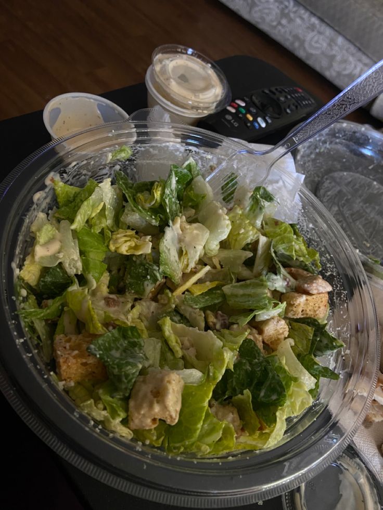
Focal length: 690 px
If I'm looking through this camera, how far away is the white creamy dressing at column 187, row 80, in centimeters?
61.9 centimeters.
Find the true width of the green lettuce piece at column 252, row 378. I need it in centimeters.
About 4.1 centimeters across.
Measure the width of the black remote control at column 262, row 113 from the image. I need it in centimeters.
Around 4.2 centimeters, I'd say.
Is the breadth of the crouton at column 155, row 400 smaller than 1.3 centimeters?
Nope.
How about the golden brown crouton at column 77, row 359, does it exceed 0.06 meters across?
Nope.
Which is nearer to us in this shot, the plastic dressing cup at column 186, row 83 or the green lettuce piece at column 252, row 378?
The green lettuce piece is closest.
